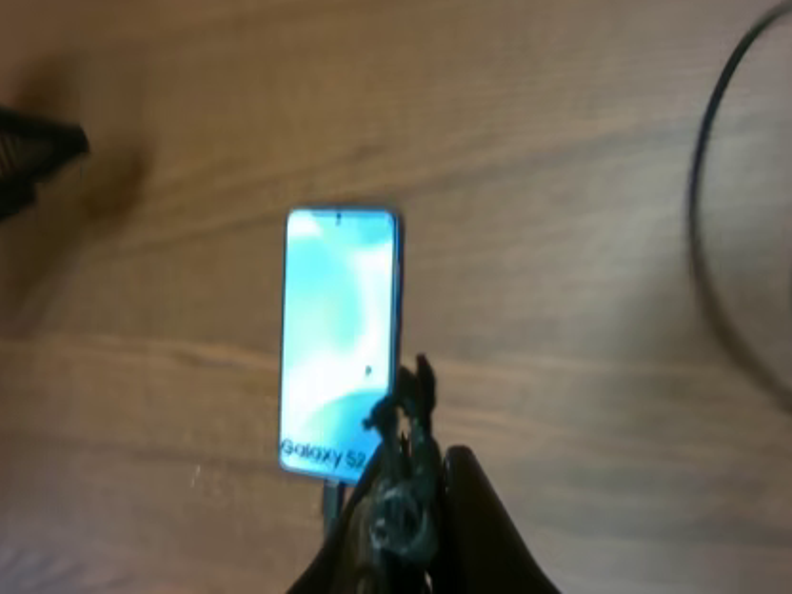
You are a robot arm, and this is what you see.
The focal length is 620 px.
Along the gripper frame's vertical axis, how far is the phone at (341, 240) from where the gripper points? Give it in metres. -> down 0.07
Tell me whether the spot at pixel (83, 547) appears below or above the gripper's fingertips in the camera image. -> below
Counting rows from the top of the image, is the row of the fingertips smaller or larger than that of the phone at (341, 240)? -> larger
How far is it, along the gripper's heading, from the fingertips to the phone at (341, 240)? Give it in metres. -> 0.26
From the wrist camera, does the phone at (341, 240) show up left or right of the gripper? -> left
